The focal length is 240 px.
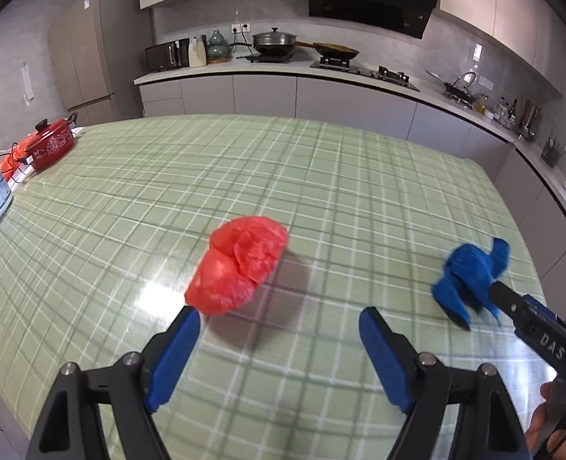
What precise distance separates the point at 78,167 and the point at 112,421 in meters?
0.486

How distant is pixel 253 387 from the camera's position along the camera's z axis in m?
0.146

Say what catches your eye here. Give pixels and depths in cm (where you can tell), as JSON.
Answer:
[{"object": "green checked tablecloth", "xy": [284, 181], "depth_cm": 30.8}, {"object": "blue cloth", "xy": [470, 279], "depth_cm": 17.8}, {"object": "crumpled red plastic bag", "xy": [239, 269], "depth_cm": 16.3}, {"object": "red pot", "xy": [49, 143]}]

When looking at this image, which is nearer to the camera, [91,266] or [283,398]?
[283,398]

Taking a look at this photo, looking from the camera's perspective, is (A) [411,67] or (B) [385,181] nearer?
(B) [385,181]

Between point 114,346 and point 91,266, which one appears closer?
point 114,346

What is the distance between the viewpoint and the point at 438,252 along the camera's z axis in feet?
0.783

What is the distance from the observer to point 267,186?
0.986 ft

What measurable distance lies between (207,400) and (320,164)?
1.038ft

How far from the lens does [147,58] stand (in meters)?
1.375

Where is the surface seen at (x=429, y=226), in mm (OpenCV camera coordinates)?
(186, -7, 267)

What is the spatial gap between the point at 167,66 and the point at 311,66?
3.672ft

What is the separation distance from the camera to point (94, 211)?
0.878 ft

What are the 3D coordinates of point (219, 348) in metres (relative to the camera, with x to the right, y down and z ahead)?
(-0.049, 0.091, 0.165)

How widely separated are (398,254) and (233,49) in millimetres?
2102

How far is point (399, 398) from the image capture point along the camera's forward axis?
5.8cm

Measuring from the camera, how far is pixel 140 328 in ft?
0.555

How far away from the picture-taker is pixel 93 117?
1.409 m
